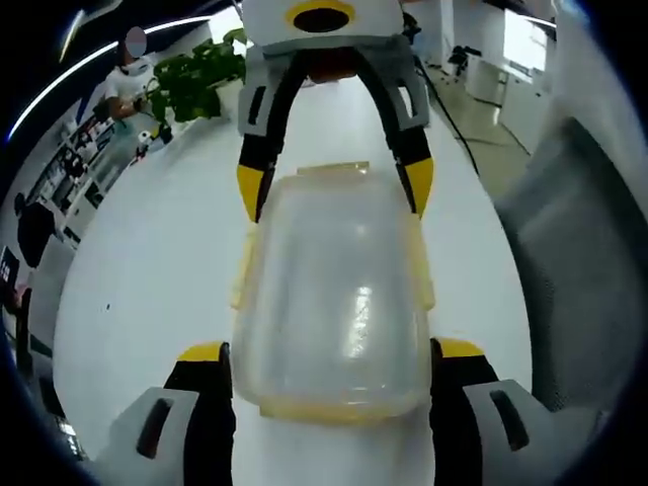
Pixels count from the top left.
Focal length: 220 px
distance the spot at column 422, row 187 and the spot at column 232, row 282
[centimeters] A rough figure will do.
Approximately 20 centimeters.
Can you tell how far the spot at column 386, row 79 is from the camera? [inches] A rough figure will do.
Approximately 4 inches.
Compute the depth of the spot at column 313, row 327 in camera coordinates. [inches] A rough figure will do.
Approximately 6 inches.
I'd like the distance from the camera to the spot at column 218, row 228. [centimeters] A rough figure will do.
Approximately 25 centimeters.
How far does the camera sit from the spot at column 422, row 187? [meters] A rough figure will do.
Approximately 0.13 meters.
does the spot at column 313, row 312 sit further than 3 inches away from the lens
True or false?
True.
